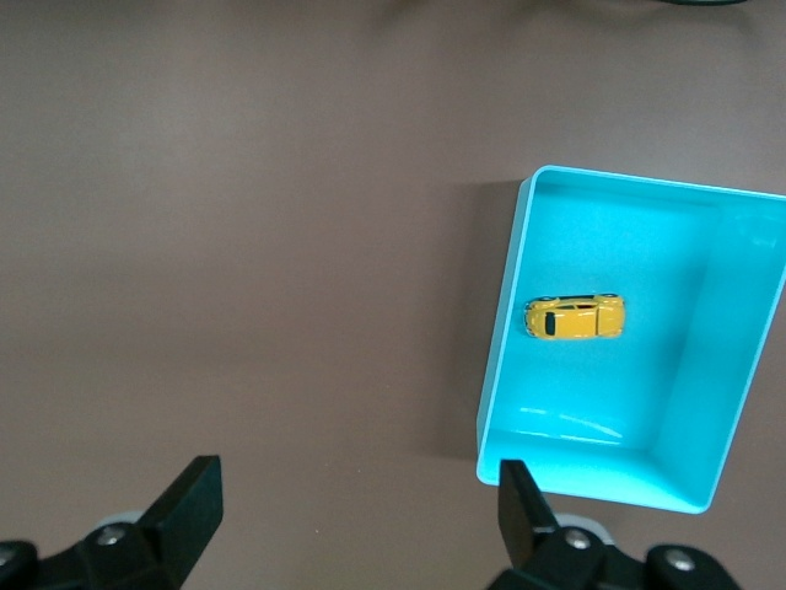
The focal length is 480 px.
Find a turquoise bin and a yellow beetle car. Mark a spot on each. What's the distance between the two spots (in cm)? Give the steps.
Turquoise bin: pixel (738, 370), depth ≈ 45.5 cm
Yellow beetle car: pixel (575, 317), depth ≈ 51.1 cm
Difference across the image ≈ 14.7 cm
Depth difference = 51.1 - 45.5 = 5.6 cm
Straight-line distance = √(difference across the image² + depth difference²) = √(14.7² + 5.6²) = 15.7 cm
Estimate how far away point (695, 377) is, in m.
0.52
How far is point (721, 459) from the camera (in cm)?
46.1
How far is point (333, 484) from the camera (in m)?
0.62
